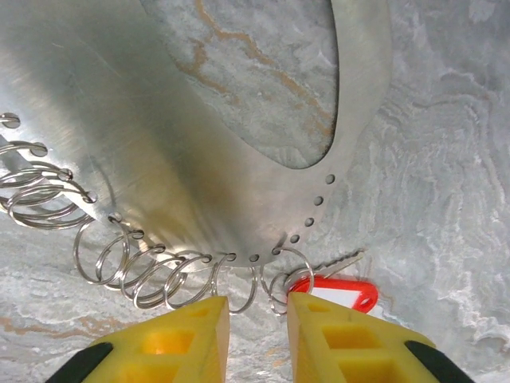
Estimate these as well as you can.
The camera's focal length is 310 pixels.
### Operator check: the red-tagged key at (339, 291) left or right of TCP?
Right

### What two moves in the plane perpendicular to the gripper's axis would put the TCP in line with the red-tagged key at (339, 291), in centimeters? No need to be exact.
Right 4 cm, down 3 cm

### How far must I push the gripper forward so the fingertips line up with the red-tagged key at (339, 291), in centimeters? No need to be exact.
4 cm

